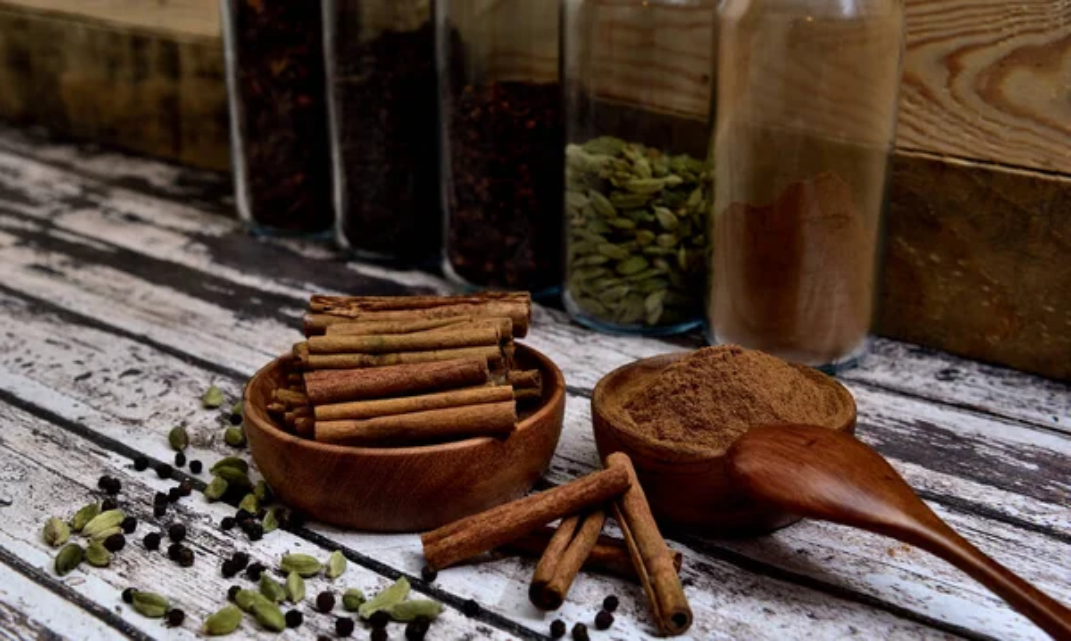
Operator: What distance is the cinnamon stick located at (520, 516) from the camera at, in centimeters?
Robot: That's 65.1 centimeters.
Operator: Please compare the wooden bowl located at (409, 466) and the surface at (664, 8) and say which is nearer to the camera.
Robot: Pretty sure it's the wooden bowl located at (409, 466).
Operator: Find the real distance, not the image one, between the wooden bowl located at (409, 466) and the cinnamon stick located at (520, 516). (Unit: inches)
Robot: They're about 1.7 inches apart.
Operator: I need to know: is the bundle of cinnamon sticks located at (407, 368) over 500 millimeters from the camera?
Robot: yep
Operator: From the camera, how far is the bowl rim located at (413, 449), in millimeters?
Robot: Somewhere near 653 millimeters.
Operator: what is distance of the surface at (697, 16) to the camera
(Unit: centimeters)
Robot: Depth: 84.6 centimeters.
